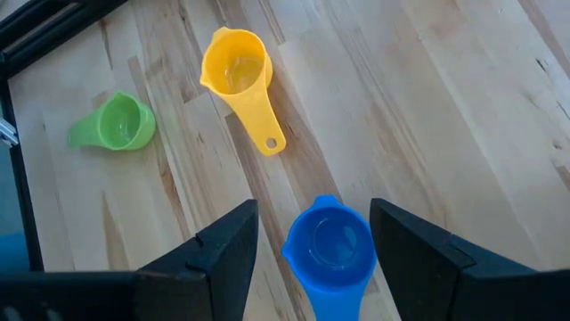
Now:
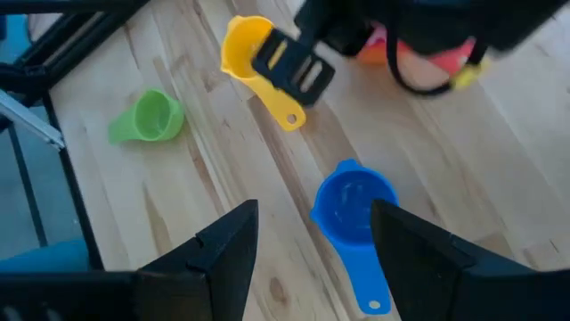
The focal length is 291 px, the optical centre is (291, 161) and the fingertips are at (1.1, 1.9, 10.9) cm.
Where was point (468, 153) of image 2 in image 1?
[452, 199]
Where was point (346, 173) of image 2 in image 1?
[324, 209]
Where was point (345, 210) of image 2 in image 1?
[319, 248]
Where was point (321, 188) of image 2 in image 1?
[297, 221]
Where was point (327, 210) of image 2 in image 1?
[300, 246]
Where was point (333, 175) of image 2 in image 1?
[310, 209]
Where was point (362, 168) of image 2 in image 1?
[341, 205]
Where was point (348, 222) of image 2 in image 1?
[321, 259]
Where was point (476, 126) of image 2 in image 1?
[460, 169]
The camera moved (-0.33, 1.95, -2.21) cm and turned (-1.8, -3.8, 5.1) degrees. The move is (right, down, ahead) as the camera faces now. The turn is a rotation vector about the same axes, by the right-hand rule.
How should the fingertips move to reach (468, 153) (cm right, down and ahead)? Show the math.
Same point in image 1: (452, 199)
Lens distortion: small
Without the rotation = (452, 199) rotated by (1.8, 3.8, -5.1) degrees = (480, 175)
Disparity in y = 175 − 153 = 22 px
Pixels from centre = 175 − 161 = 14 px
Depth = (focal length × move down − pixels from centre × move ahead) ÷ disparity = (291 × 1.95 − 14 × (-2.21)) ÷ 22 = (567.45 − (-30.94)) ÷ 22 = 598.39 ÷ 22 = 27.2 cm
Right of the camera ≈ 16.8 cm
Down from the camera ≈ -0.8 cm
Offset = (right, down, depth) − fingertips = (16.8, -0.8, 27.2) − (1.1, 1.9, 10.9) = (15.7, -2.7, 16.3) cm
Would the fingertips close on that exact spot? no
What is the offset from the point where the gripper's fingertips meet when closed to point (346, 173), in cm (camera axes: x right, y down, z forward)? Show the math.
Same point in image 1: (324, 209)
Lens distortion: small
Without the rotation = (324, 209) rotated by (1.8, 3.8, -5.1) degrees = (347, 196)
Disparity in y = 196 − 173 = 23 px
Pixels from centre = 196 − 161 = 35 px
Depth = (focal length × move down − pixels from centre × move ahead) ÷ disparity = (291 × 1.95 − 35 × (-2.21)) ÷ 23 = (567.45 − (-77.35)) ÷ 23 = 644.8 ÷ 23 = 28.0 cm
Right of the camera = (x − centre x) × depth ÷ focal length = (346 − 291) × 28.0 ÷ 291 = 5.3 cm
Down from the camera = (y − centre y) × depth ÷ focal length = (173 − 161) × 28.0 ÷ 291 = 1.2 cm
Offset = (right, down, depth) − fingertips = (5.3, 1.2, 28.0) − (1.1, 1.9, 10.9) = (4.2, -0.7, 17.1) cm
Would the fingertips close on that exact spot? no
